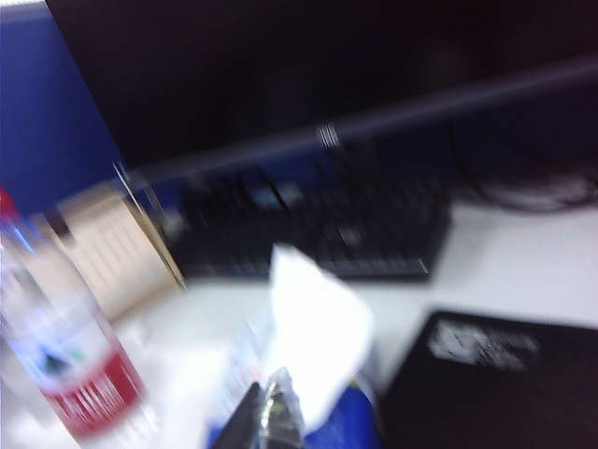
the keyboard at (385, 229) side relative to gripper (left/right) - Right.
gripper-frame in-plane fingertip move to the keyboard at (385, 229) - 3.5 in right, then 6.3 in down.
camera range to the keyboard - 17.7 in.
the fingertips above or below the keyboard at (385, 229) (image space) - Below.
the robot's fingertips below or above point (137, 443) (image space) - Above.
